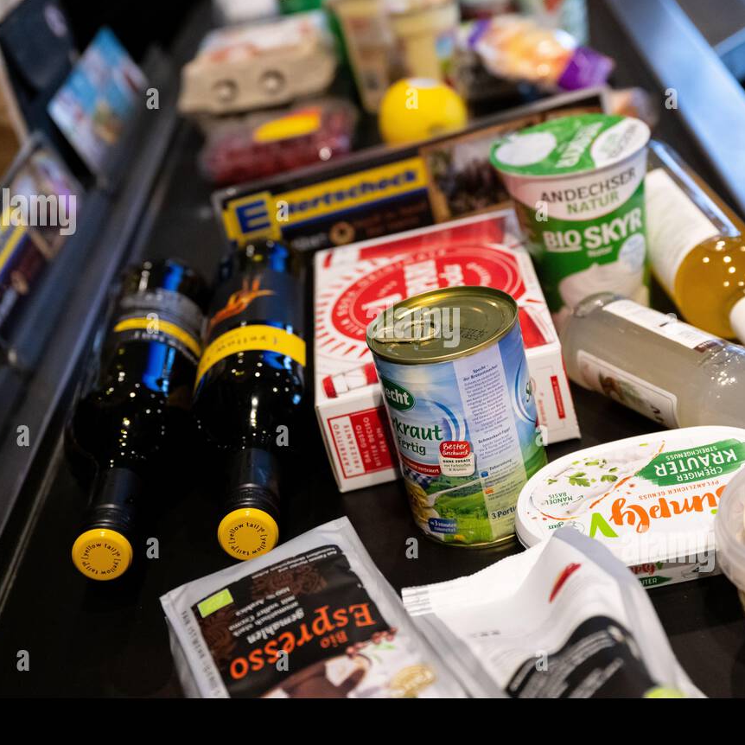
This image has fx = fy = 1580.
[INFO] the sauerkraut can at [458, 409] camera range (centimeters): 74.4
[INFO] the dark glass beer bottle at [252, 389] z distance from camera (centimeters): 84.0
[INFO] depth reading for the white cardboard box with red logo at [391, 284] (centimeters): 92.2
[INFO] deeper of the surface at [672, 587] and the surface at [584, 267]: surface at [584, 267]
